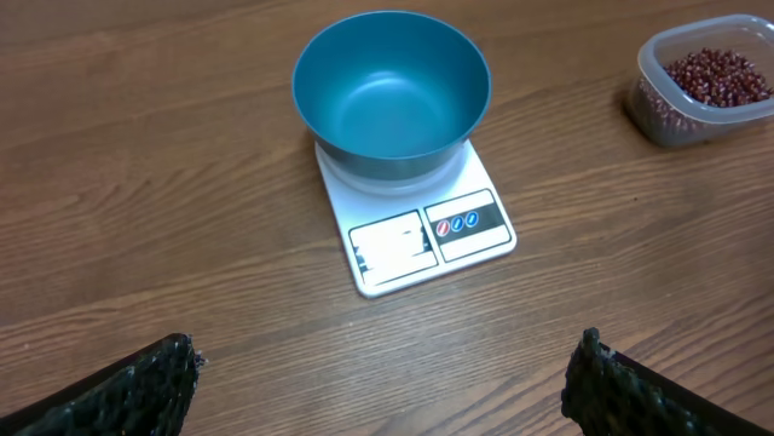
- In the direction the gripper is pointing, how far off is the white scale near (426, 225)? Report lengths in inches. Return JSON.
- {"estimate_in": 9.9}
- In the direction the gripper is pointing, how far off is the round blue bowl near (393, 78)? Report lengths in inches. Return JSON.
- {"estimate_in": 13.9}
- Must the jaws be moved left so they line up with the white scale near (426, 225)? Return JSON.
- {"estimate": false}
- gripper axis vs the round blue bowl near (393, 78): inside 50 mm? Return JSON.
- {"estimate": true}
